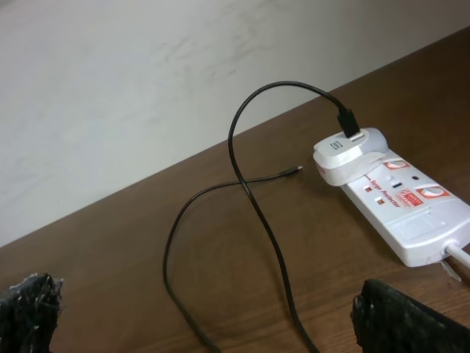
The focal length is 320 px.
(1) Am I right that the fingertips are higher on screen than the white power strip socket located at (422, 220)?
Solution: No.
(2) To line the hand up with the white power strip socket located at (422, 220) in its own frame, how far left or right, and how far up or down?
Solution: It's 17.1 cm right and 6.8 cm down in the gripper's frame.
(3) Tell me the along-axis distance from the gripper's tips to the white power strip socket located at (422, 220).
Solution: About 14.7 cm along the axis.
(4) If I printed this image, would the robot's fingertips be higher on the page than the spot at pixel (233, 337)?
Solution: Yes.
